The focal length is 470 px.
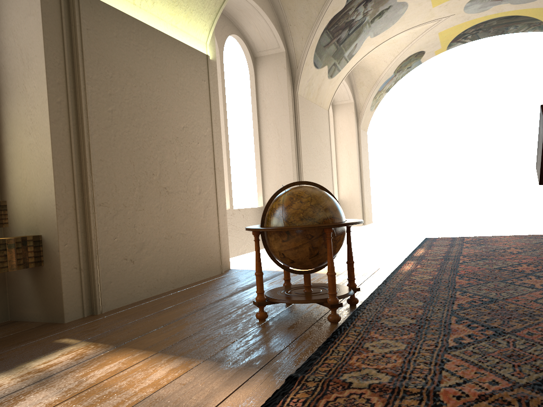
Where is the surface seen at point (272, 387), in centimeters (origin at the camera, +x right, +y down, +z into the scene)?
(1, 116, 312)

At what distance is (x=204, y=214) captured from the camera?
8.15m

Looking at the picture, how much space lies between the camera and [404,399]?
274 cm

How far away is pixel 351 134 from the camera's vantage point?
19.9 meters

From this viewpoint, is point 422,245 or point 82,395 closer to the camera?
point 82,395

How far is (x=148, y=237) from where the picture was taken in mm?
6717

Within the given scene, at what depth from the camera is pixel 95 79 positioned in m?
5.93

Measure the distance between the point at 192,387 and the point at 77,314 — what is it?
294 cm

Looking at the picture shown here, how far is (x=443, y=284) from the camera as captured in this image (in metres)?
6.11

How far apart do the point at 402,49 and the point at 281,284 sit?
14.0 m

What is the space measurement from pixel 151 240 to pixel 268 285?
182 cm

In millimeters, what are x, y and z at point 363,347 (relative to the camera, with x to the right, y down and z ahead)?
(736, 1076, 3760)

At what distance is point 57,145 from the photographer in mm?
5436

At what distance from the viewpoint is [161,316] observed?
542cm

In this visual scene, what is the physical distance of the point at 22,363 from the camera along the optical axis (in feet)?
13.1

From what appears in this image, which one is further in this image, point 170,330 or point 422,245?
point 422,245

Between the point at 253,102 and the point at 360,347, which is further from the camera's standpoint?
the point at 253,102

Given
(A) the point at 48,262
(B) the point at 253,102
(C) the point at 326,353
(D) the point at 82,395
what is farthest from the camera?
(B) the point at 253,102

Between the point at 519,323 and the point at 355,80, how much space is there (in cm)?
1650

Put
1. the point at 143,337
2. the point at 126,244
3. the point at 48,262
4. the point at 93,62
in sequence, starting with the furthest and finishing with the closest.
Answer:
the point at 126,244 → the point at 93,62 → the point at 48,262 → the point at 143,337

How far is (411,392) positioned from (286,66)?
35.9 ft

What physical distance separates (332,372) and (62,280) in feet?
11.7

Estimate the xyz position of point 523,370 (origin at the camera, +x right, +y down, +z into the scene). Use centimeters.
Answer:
(164, 103, 307)
